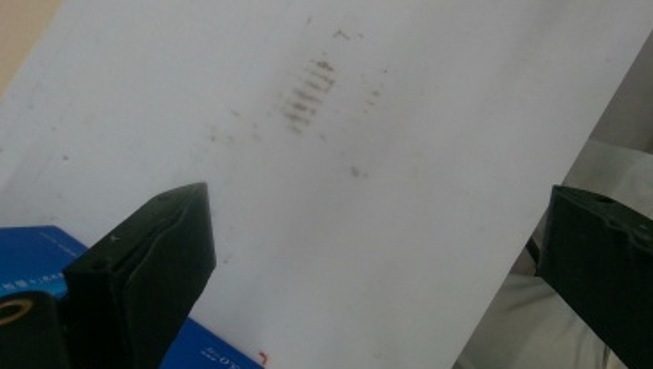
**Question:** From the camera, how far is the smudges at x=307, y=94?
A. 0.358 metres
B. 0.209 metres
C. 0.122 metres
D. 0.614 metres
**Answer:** A

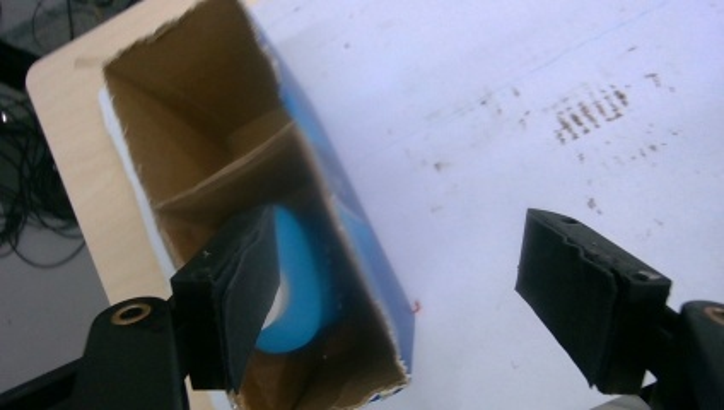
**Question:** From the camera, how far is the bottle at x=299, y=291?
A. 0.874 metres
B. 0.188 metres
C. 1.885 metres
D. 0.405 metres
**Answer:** B

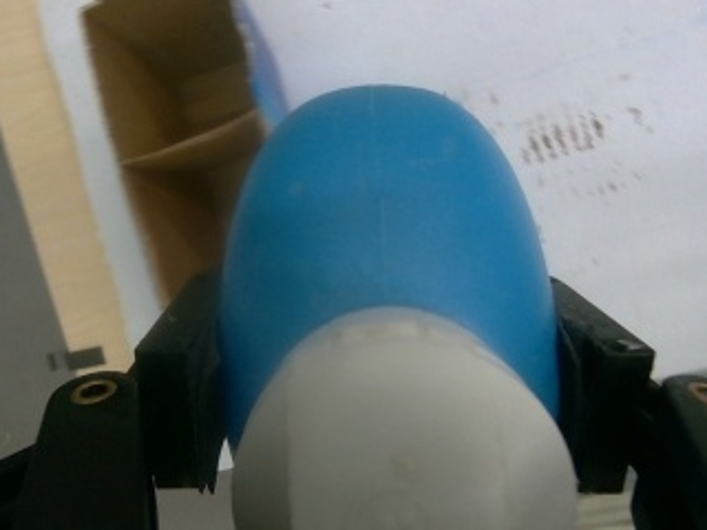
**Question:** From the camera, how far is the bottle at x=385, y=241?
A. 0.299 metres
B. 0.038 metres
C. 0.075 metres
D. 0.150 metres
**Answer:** C

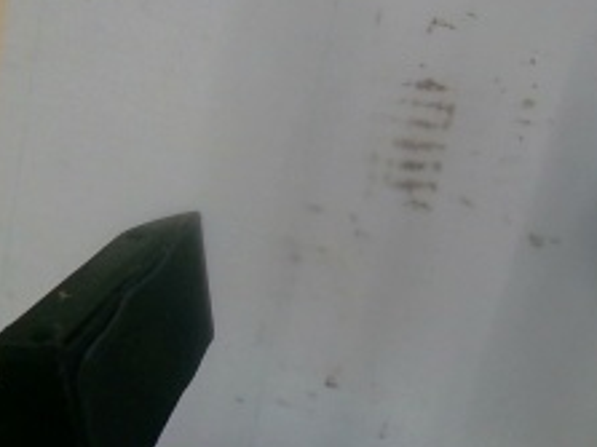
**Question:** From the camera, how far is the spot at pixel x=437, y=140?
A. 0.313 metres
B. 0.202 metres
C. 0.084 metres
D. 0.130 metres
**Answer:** A

